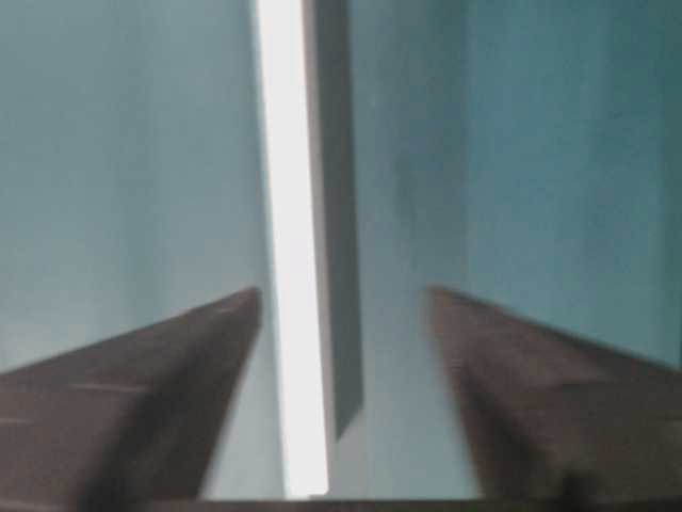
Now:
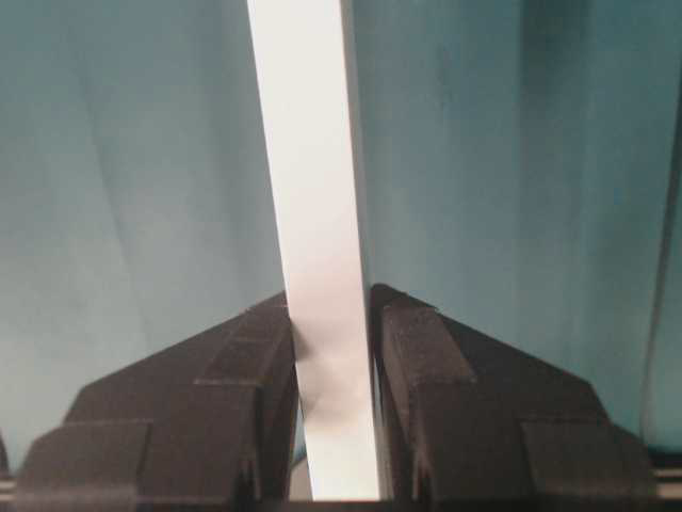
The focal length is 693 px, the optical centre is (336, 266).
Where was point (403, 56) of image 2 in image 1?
[356, 160]
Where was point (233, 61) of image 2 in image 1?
[148, 160]
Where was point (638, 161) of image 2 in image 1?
[653, 300]
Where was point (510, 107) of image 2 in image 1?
[490, 227]
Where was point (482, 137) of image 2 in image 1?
[455, 263]
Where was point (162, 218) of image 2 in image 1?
[52, 353]
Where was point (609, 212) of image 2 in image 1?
hidden
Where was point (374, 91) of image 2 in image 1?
[320, 202]
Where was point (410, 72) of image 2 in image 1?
[365, 180]
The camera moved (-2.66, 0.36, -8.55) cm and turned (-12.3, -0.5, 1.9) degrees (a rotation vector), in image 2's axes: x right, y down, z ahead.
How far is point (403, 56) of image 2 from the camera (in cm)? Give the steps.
In image 1: (356, 160)
Lens distortion: small
With the camera's turn undone = (356, 160) rotated by (12.3, 0.5, -1.9) degrees = (357, -1)
Disparity in y = -1 - 56 = -57 px
Pixels from centre = -1 - 266 = -267 px
Depth = (focal length * move down - pixels from centre * move ahead) / disparity = (693 * 0.36 - (-267) * (-8.55)) / (-57) = (249.48 - 2282.85) / (-57) = -2033.37 / (-57) = 35.7 cm
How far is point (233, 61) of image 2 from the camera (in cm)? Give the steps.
In image 1: (148, 160)
Lens distortion: small
With the camera's turn undone = (148, 160) rotated by (12.3, 0.5, -1.9) degrees = (138, 7)
Disparity in x = 138 - 233 = -95 px
Pixels from centre = 138 - 336 = -198 px
Depth = (focal length * move right - pixels from centre * move ahead) / disparity = (693 * (-2.66) - (-198) * (-8.55)) / (-95) = (-1843.38 - 1692.9) / (-95) = -3536.28 / (-95) = 37.2 cm
